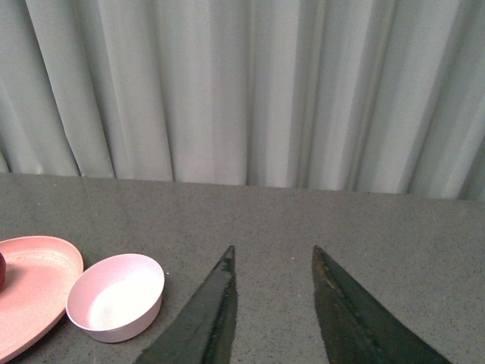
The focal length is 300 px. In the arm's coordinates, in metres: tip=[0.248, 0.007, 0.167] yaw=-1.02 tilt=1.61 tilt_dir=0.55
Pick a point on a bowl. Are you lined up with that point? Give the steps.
Bowl: pixel (117, 297)
Spot straight below the gripper: below the image
Gap right in the image ≈ -0.194 m
Gap up in the image ≈ 0.226 m
Image right, in the arm's axes = (cos(yaw), sin(yaw)) = (cos(-1.02), sin(-1.02)) = (0.523, -0.852)
Image up, in the arm's axes = (-sin(yaw), cos(yaw)) = (0.852, 0.523)
Move = gap right · image right + gap up · image up = -0.194 · (0.523, -0.852) + 0.226 · (0.852, 0.523) = (0.091, 0.283) m
Target = tip + move = (0.248, 0.007) + (0.091, 0.283) = (0.339, 0.290) m
Distance to move = √(0.091² + 0.283²) = 0.297 m
Lined up (within 0.02 m)? 0.297 ≥ 0.02, so no
